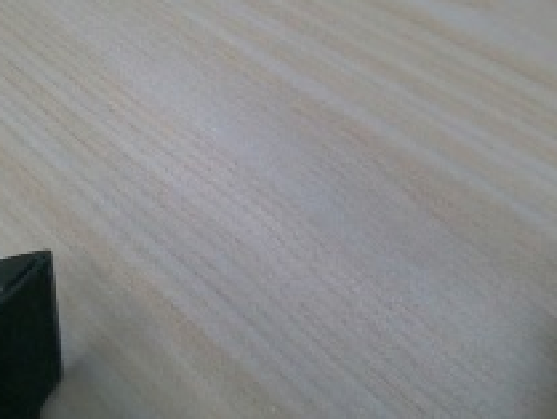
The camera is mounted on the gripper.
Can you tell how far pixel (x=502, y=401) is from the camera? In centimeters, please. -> Pixel (x=502, y=401) sits about 9.5cm away.
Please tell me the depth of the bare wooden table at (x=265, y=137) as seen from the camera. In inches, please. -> Its depth is about 4.8in.
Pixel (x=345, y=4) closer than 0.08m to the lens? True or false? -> False.
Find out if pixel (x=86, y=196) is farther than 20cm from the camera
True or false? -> False.
